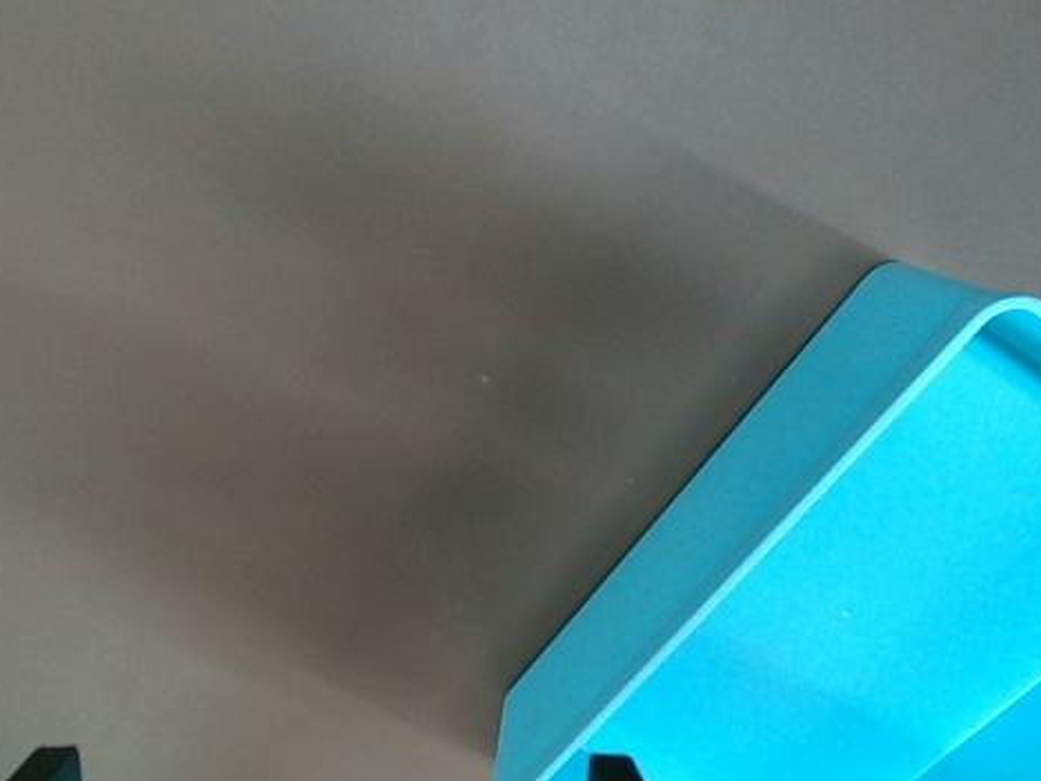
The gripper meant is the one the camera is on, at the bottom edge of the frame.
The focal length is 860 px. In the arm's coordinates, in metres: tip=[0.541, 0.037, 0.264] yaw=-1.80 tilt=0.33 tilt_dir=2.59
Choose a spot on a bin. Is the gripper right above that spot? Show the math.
Bin: at (839, 659)
Going straight down, the gripper lands at: (429, 354)
Offset right in the image ≈ 0.218 m
Offset up in the image ≈ -0.163 m
Image right, in the arm's axes = (cos(yaw), sin(yaw)) = (cos(-1.80), sin(-1.80)) = (-0.227, -0.974)
Image up, in the arm's axes = (-sin(yaw), cos(yaw)) = (0.974, -0.227)
Move = offset right · image right + offset up · image up = 0.218 · (-0.227, -0.974) + (-0.163) · (0.974, -0.227) = (-0.208, -0.175) m
Target = tip + move = (0.541, 0.037) + (-0.208, -0.175) = (0.333, -0.138) m
Length of the move = √((-0.208)² + (-0.175)²) = 0.272 m
Lined up (within 0.02 m)? 0.272 ≥ 0.02, so no
